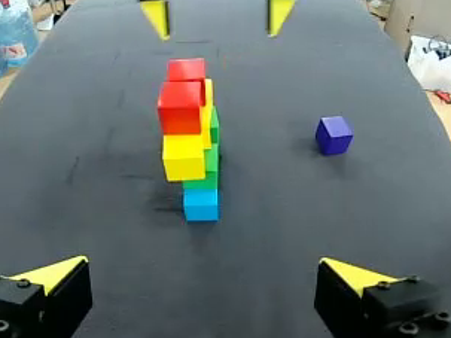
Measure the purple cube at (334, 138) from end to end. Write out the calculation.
True span ≈ 4.2 cm
Edge pixels: (334, 116), (334, 154)
Apparent span = 154 − 116 = 38 px
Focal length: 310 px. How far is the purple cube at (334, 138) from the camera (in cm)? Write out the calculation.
Distance = focal length × true span / apparent span = 310 × 4.2 / 38 = 34.3 cm
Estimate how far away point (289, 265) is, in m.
0.259
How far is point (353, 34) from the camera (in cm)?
51.8
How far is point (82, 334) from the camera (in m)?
0.221
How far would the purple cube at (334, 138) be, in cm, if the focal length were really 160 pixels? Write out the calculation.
Distance = focal length × true span / apparent span = 160 × 4.2 / 38 = 17.7 cm
